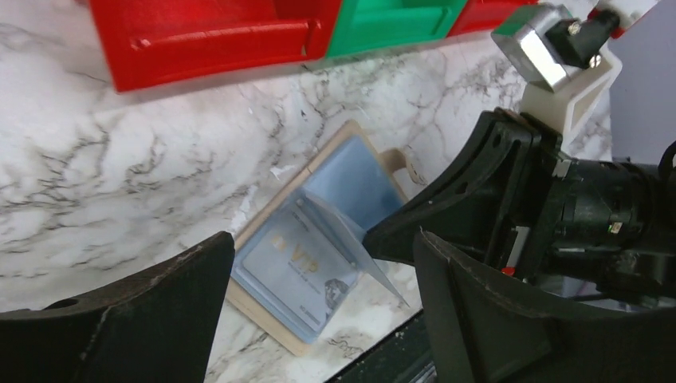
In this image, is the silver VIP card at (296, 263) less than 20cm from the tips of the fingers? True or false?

True.

